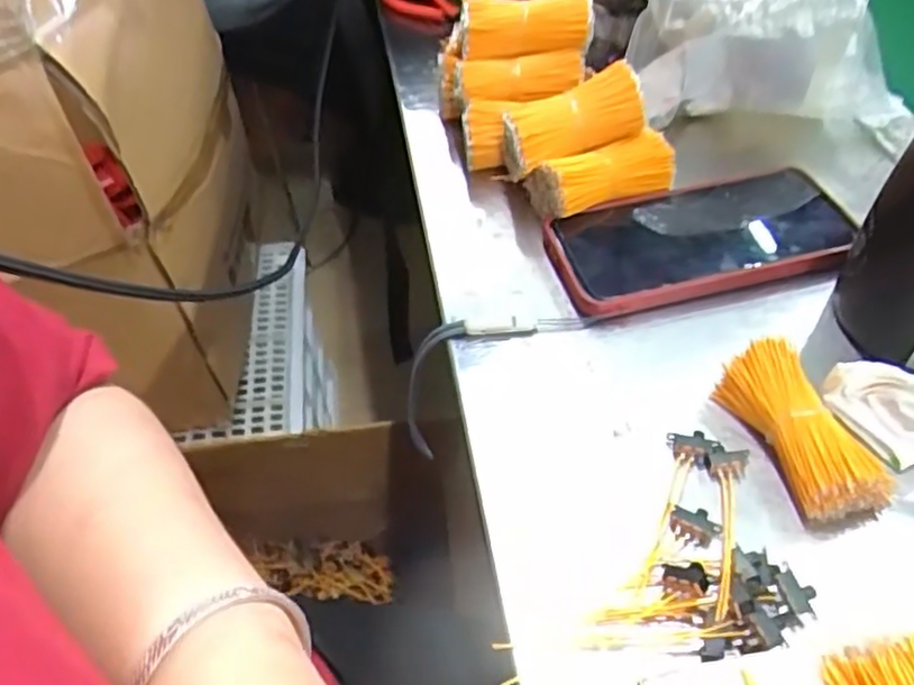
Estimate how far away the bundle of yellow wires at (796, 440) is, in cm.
32.5
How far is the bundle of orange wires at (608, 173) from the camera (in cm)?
44.6
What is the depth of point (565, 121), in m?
0.434
